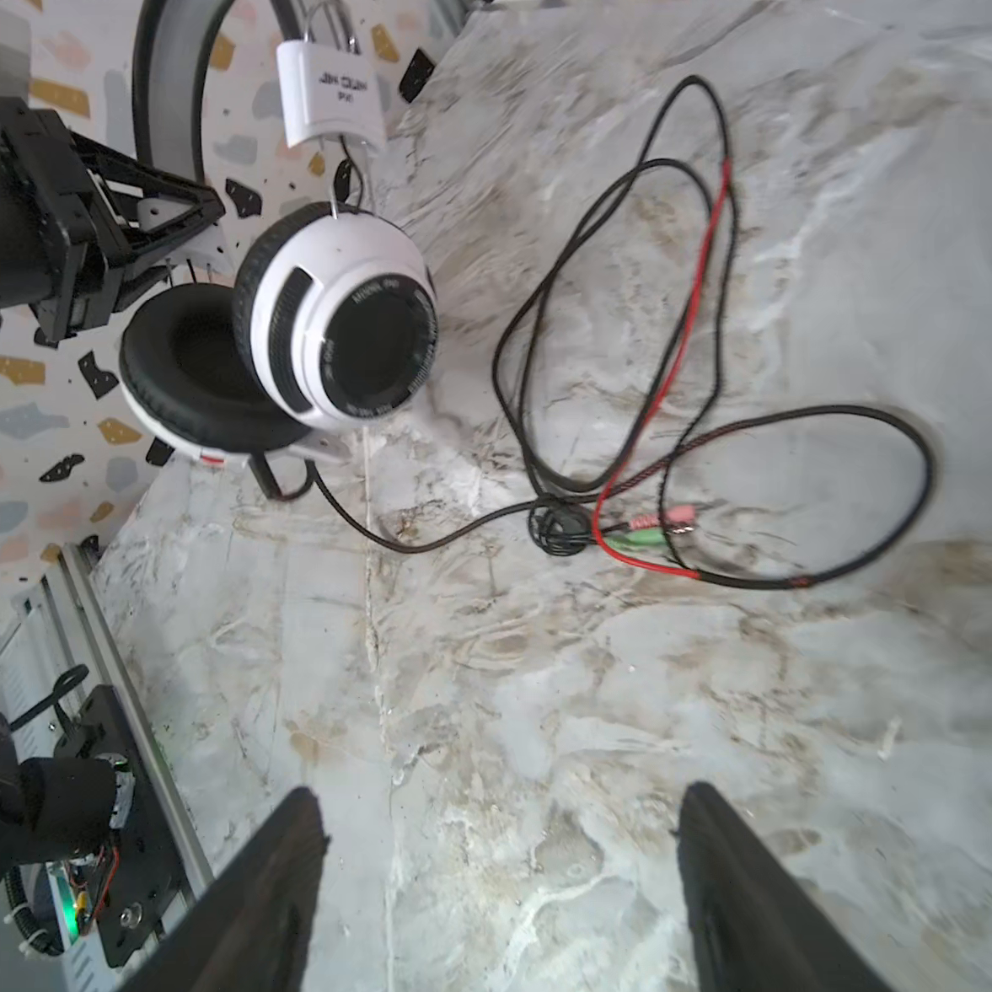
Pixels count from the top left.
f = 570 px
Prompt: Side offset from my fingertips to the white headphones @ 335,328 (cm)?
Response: 6.6 cm to the left.

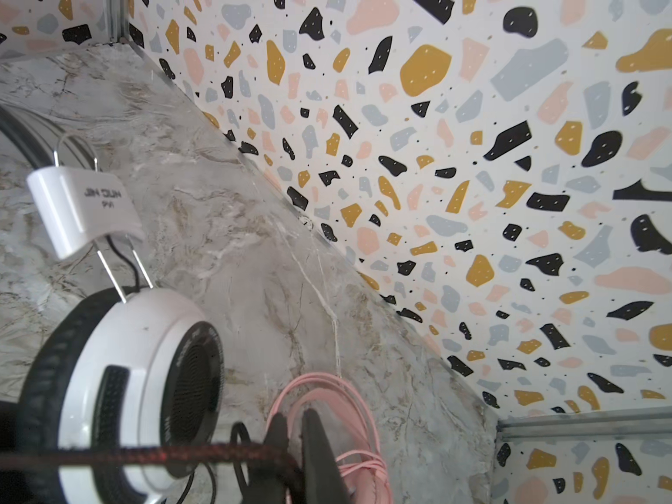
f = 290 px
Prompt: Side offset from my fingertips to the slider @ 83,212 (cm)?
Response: 8.8 cm to the left.

